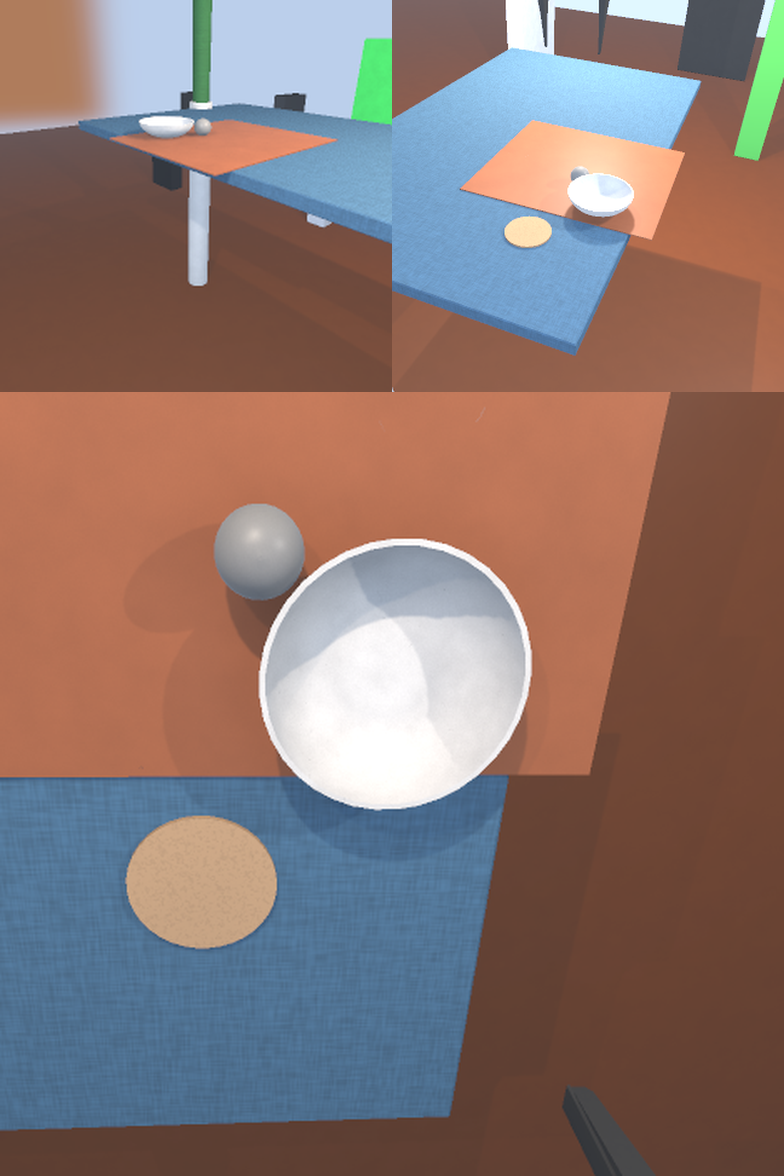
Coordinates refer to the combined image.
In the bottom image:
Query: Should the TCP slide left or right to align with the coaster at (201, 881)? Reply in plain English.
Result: To reach the coaster at (201, 881), the hand has to go left.
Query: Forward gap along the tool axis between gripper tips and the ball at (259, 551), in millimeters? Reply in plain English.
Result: Counting only the direction the gripper points, the ball at (259, 551) is ahead of the jaw tips by 273 millimeters.
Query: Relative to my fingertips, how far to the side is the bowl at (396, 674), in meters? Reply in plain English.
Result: The lateral move that lines the hand up with the bowl at (396, 674) is 0.07 meters to the right.
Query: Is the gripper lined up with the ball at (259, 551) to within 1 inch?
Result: no
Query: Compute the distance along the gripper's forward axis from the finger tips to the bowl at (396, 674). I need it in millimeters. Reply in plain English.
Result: For the fingertips to be even with the bowl at (396, 674), the arm must advance 314 millimeters.
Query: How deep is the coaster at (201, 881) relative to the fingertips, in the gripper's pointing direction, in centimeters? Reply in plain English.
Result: Along where the gripper points, the separation between its tips and the coaster at (201, 881) is 32 centimeters.
